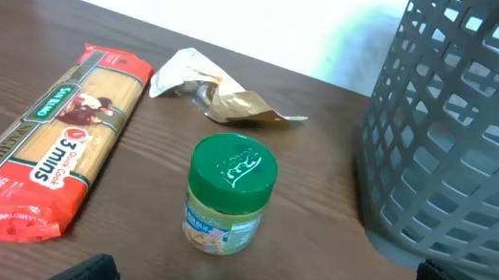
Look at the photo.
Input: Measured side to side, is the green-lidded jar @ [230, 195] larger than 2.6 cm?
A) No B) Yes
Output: B
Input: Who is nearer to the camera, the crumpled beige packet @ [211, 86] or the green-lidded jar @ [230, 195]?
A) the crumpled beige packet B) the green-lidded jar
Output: B
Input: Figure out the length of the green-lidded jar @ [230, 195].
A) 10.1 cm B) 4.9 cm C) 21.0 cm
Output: A
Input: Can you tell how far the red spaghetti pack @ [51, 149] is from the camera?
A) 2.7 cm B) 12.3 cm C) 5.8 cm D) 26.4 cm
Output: D
